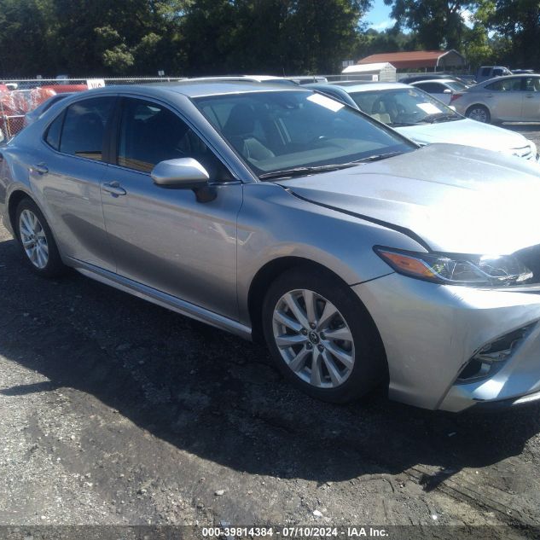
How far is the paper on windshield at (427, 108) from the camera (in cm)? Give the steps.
Edges: (416, 104), (441, 112)
Actual span ~ 39.2 cm
Span in pixels = sqrt((441 - 416)**2 + (112 - 104)**2) = 26 px
Focal length ~ 620 px
Distance from the camera = focal length * actual span / span in pixels = 620 * 39.2 / 26 = 934.8 cm
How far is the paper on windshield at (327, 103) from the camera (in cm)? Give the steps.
Edges: (310, 95), (340, 109)
Actual span ~ 25.6 cm
Span in pixels = sqrt((340 - 310)**2 + (109 - 95)**2) = 33 px
Distance from the camera = focal length * actual span / span in pixels = 620 * 25.6 / 33 = 481.0 cm
